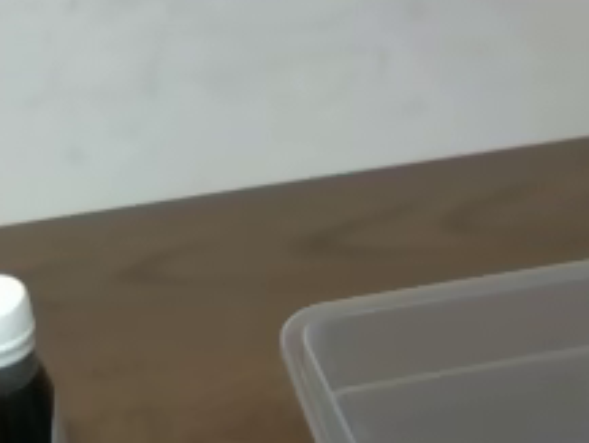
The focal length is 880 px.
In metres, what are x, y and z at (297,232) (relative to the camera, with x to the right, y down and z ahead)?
(0.000, 0.008, 0.582)

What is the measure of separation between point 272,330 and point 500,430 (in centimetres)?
16.4

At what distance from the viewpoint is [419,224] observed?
0.586 m

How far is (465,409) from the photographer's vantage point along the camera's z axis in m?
0.337

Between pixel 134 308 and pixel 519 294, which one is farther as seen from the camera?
pixel 134 308

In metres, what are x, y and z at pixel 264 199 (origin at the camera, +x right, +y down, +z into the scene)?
(-0.023, -0.014, 0.627)

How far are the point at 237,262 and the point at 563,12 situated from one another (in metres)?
0.294

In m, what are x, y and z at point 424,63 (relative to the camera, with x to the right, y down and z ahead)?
(0.087, -0.107, 0.641)

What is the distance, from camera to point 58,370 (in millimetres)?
446

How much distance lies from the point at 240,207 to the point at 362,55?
0.132 metres

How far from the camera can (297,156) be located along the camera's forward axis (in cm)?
64.2

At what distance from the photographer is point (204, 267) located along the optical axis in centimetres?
54.0

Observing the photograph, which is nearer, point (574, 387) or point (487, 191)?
point (574, 387)

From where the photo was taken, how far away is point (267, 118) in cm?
62.5

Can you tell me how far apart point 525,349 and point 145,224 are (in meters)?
0.327

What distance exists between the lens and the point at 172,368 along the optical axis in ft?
1.460

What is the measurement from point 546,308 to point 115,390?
0.214 m

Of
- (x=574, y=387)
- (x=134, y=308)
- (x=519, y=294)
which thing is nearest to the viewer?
(x=519, y=294)

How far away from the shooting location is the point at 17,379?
0.294m

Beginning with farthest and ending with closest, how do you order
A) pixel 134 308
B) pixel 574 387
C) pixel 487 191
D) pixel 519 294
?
pixel 487 191, pixel 134 308, pixel 574 387, pixel 519 294

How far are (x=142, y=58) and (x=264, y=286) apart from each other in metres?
0.180

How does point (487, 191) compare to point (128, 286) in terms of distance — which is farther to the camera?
point (487, 191)

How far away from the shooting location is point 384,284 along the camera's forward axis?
1.699ft
